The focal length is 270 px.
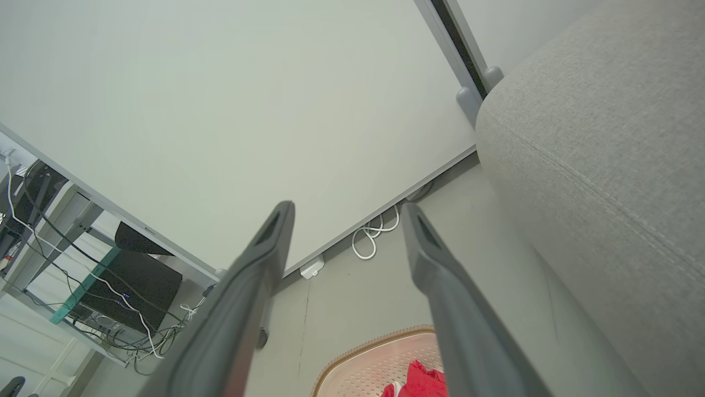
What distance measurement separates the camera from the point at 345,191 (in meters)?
0.813

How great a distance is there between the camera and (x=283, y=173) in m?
0.767

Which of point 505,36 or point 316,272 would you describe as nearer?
point 505,36

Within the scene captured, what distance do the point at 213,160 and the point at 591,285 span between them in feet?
2.603

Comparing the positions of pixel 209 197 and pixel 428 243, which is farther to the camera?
pixel 209 197

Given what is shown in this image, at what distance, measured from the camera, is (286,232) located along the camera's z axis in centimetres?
9.5

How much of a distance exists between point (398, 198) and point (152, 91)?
702 mm

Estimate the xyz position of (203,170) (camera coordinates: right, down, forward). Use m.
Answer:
(-0.407, -0.072, 0.744)

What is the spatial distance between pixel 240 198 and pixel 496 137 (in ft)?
2.265

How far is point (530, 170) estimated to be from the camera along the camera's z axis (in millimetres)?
287

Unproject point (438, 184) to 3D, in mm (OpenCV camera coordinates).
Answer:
(287, -40, 870)

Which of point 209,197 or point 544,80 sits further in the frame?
point 209,197

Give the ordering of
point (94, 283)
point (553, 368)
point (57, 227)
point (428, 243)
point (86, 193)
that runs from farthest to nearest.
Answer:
point (94, 283), point (57, 227), point (86, 193), point (553, 368), point (428, 243)

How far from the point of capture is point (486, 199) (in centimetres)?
71.1

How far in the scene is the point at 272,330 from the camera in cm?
92.7

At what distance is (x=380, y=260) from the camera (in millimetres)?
814

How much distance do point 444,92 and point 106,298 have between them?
1989 millimetres

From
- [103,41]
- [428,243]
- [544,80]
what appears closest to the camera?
[428,243]

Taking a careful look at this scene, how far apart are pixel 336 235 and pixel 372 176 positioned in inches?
9.64

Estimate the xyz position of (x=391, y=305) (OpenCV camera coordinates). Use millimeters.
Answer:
(105, 276, 683)

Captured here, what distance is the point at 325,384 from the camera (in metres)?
0.479

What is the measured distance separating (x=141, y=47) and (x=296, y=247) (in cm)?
66.4

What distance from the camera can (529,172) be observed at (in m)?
0.289
